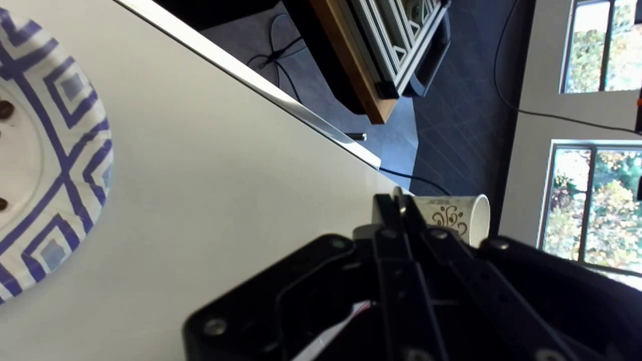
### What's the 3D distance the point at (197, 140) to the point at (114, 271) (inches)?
4.3 in.

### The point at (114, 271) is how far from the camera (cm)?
25.0 cm.

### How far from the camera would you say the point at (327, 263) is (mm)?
110 mm.

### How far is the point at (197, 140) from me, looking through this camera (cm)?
28.9 cm.

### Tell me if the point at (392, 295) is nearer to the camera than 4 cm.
No.

